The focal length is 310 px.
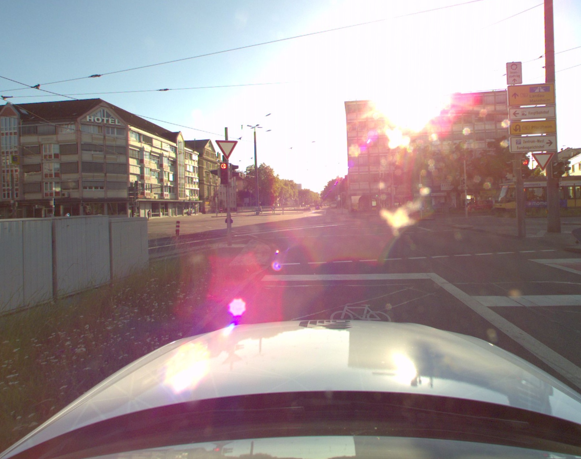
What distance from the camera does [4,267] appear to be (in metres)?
3.98

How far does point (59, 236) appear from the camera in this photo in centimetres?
459

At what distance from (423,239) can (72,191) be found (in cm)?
5766

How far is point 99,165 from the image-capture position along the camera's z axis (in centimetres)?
5375

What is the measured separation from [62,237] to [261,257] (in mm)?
5088

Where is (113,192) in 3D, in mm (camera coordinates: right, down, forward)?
(-29112, -6281, 55253)

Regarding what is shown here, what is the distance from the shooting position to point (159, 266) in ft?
18.2

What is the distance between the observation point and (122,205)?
5663 centimetres

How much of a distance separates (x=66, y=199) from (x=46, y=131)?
1106 centimetres

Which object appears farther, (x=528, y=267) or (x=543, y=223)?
(x=543, y=223)

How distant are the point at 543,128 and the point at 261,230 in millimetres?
15272

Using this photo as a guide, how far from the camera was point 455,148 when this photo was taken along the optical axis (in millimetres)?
44926

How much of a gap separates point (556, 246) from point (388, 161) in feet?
150

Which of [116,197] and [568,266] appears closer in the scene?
[568,266]

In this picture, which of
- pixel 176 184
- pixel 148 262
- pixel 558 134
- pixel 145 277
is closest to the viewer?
pixel 145 277

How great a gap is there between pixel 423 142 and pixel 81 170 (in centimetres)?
5609

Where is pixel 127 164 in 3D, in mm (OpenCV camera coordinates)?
(-27415, -11166, 55866)

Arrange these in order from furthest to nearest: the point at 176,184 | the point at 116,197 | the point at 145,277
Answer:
the point at 176,184, the point at 116,197, the point at 145,277

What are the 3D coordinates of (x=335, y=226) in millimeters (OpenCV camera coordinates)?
(3143, -260, 20984)

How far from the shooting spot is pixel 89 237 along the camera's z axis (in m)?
5.01

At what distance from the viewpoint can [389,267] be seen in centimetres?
721

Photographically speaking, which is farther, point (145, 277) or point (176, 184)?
point (176, 184)

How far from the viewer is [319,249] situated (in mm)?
10547
